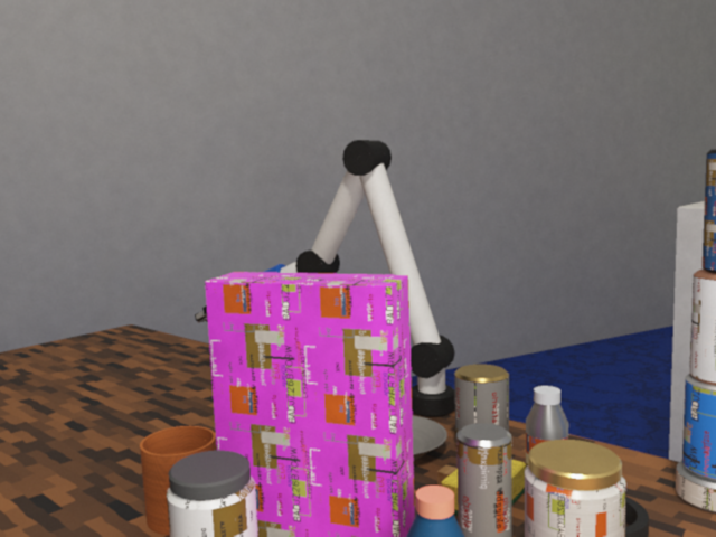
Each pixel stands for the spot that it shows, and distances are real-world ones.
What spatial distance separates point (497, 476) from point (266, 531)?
0.226 meters

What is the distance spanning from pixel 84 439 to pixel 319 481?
0.572 metres

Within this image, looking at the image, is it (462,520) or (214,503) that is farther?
(462,520)

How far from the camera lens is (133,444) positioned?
99.0 centimetres

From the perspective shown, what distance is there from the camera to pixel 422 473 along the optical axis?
870 millimetres

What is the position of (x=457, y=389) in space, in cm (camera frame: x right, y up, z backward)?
(13.7, -16.9, -92.9)

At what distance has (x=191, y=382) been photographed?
4.205 feet

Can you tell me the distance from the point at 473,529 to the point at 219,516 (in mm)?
258

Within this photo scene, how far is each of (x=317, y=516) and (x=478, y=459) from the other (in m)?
0.162

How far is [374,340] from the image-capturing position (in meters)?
0.564

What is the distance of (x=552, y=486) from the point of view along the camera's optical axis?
601 millimetres

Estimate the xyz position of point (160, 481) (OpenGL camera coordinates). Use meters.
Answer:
(-0.218, -0.236, -0.729)

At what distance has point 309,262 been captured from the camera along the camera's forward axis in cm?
118.8

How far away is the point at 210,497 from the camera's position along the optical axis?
21.30 inches

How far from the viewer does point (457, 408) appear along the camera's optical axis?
0.934 m

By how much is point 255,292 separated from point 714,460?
1.788ft

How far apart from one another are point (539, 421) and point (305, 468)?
12.35 inches

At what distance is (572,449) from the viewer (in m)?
0.641

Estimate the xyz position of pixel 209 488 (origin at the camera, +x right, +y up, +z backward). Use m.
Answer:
(-0.121, -0.180, -0.540)
